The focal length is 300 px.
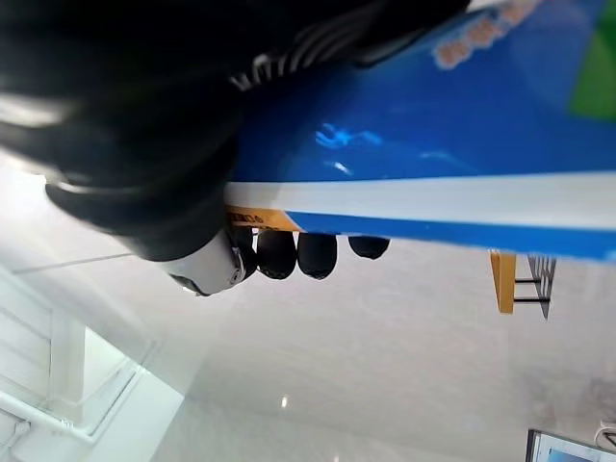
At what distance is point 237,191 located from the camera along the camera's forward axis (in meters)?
0.11

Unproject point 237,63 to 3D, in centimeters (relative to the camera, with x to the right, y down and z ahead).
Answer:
(-1.3, -4.2, 7.0)

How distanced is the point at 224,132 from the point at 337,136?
0.104 feet

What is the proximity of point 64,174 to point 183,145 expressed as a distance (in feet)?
0.09

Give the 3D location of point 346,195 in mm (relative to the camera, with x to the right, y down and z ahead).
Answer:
(16, -15, 92)

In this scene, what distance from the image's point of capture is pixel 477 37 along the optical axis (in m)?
0.07

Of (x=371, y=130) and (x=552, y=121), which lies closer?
(x=552, y=121)

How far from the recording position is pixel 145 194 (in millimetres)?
76

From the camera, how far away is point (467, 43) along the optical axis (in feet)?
0.22

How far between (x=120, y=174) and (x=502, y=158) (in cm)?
8.4

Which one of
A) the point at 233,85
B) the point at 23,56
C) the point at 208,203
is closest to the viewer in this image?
the point at 23,56

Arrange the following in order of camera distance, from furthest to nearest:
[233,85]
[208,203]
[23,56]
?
[208,203]
[233,85]
[23,56]

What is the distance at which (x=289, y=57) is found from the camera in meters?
0.08

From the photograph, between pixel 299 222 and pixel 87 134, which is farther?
pixel 299 222

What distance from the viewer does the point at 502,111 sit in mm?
65

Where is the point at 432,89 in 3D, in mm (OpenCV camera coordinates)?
(33, -37, 72)

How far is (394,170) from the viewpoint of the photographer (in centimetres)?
8.1

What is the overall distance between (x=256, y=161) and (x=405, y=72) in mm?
48

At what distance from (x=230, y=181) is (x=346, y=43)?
0.05 m

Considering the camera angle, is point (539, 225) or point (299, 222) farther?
point (299, 222)

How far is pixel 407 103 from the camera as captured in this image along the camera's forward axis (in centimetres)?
7.6

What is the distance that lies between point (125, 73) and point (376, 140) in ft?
0.19

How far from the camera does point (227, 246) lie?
136 millimetres
